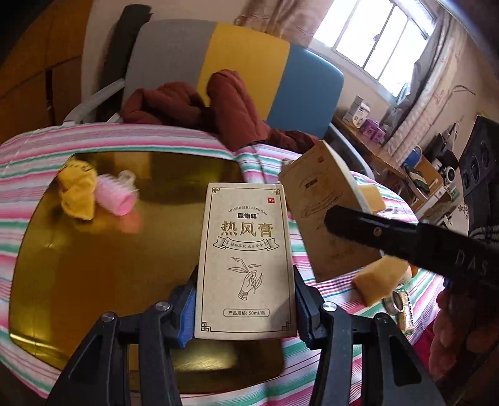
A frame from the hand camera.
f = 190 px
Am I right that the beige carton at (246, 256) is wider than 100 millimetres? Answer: No
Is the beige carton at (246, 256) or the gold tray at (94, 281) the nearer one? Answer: The beige carton is the nearer one.
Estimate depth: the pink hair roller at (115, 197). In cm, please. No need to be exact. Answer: It's about 19 centimetres away.
